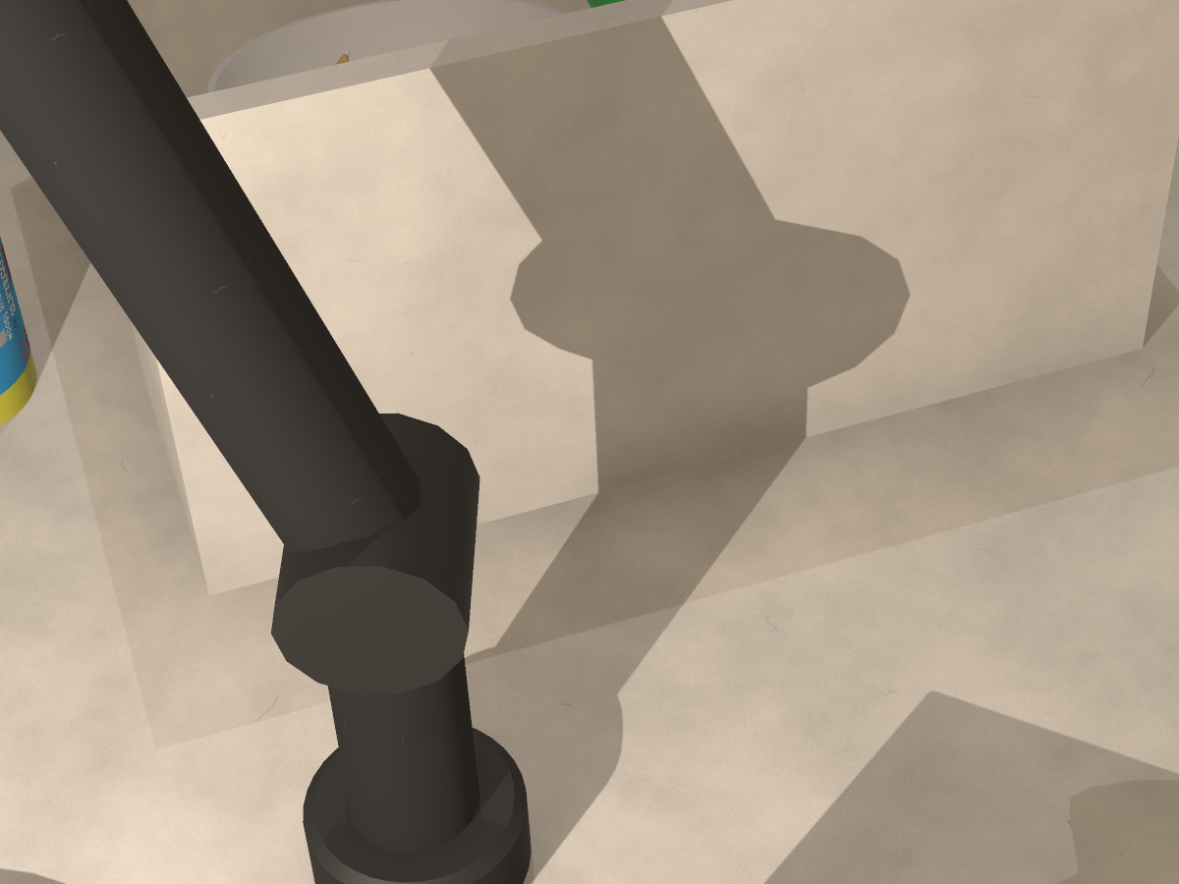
[request] distance from camera to the spot at pixel 389,47?
[reply] Approximately 1081 millimeters.
[request] For the spot at pixel 311,580 and the spot at pixel 508,860, which is farther from the camera?
[reply] The spot at pixel 508,860.
[request] Give me the range from the camera to the spot at pixel 653,655.
[reply] Approximately 896 millimeters.
